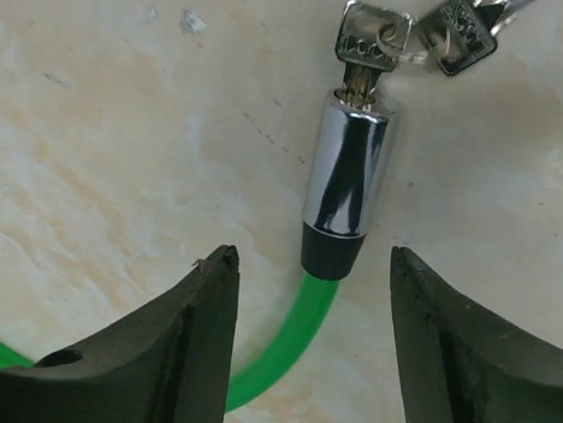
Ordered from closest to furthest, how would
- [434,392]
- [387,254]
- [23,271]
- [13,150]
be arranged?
[434,392]
[387,254]
[13,150]
[23,271]

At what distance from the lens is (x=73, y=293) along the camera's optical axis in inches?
10.01

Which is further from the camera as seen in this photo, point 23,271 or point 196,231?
point 23,271

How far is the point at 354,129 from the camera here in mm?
135

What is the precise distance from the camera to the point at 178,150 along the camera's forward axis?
0.187 meters

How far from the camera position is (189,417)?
9.2 cm

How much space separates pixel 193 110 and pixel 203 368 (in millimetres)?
100

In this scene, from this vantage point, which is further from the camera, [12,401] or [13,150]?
[13,150]

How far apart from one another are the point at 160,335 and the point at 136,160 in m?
0.122

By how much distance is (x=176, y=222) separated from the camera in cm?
20.5

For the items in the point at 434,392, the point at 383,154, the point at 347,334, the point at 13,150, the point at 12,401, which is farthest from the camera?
the point at 13,150

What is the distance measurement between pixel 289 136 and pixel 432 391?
0.314ft

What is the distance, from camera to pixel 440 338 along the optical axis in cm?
8.6

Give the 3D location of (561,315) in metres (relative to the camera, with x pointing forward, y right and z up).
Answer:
(0.160, 0.089, -0.033)

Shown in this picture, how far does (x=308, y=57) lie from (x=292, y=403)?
15.2cm

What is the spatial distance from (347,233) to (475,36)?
64mm

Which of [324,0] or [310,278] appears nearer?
[324,0]

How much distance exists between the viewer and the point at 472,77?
5.34 inches

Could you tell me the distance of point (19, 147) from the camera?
219 mm

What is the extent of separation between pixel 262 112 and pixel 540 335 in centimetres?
11.6

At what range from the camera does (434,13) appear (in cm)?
12.9

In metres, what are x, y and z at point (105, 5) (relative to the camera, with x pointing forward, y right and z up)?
(0.169, -0.057, 0.067)

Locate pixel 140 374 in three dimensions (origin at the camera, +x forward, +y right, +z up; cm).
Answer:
(6.8, -1.8, -2.1)
